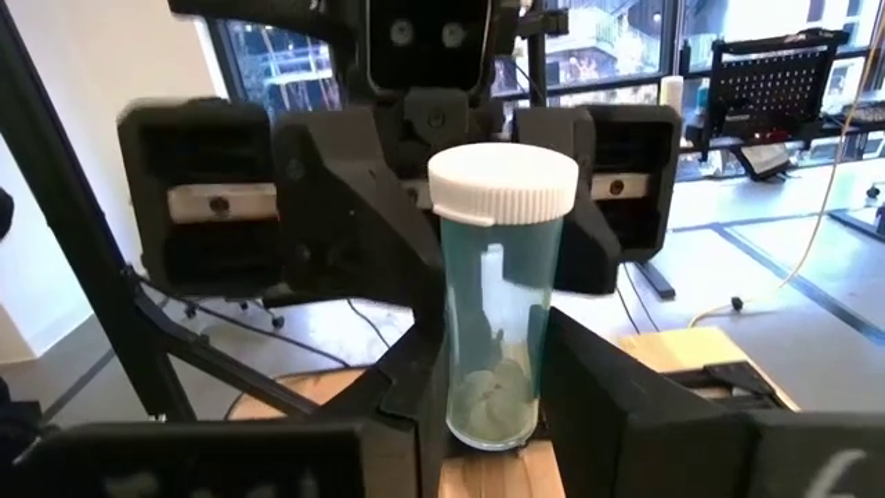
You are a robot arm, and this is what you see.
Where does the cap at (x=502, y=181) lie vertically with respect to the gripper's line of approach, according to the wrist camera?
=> The gripper's vertical error to the cap at (x=502, y=181), expressed in its own frame, is 3.9 centimetres up.
